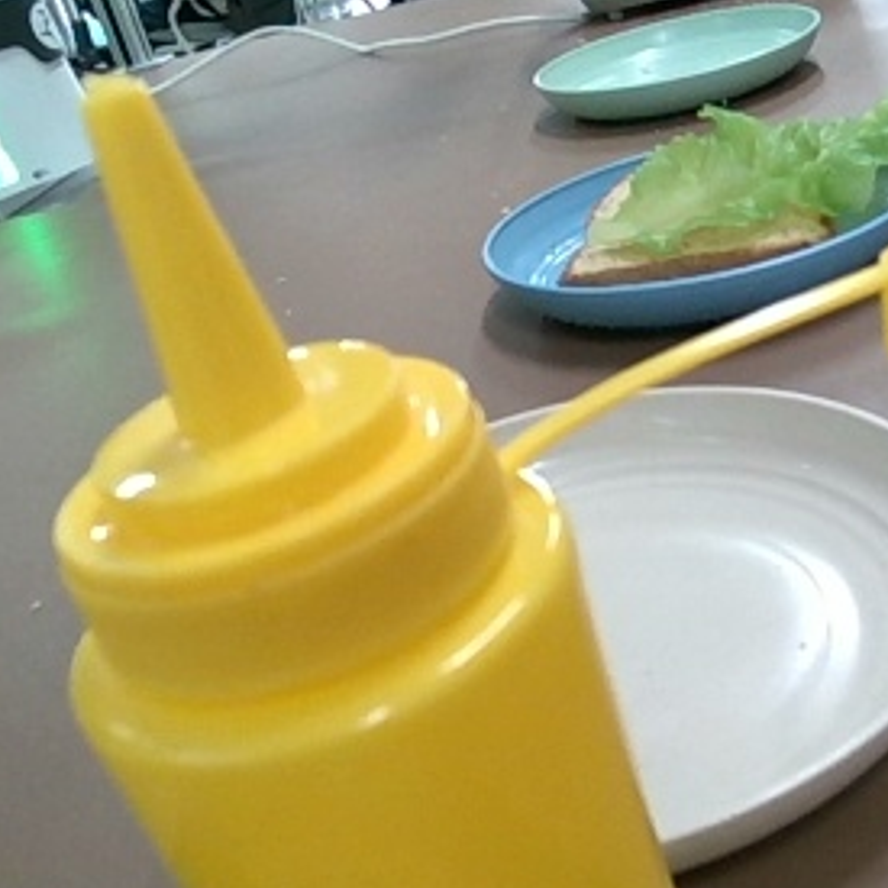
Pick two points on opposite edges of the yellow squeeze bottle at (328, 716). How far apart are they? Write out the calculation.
True span ≈ 4.1 cm
Edges: (116, 779), (593, 638)
Span in pixels = √((593 − 116)² + (779 − 638)²) = 497 px
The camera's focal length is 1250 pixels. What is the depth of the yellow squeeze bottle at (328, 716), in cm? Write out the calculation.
Distance = focal length × true span / span in pixels = 1250 × 4.1 / 497 = 10.3 cm
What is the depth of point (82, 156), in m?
1.062
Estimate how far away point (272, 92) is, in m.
1.235
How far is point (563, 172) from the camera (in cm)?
73.7
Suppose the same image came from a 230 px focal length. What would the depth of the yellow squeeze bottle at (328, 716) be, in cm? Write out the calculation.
Distance = focal length × true span / span in pixels = 230 × 4.1 / 497 = 1.9 cm
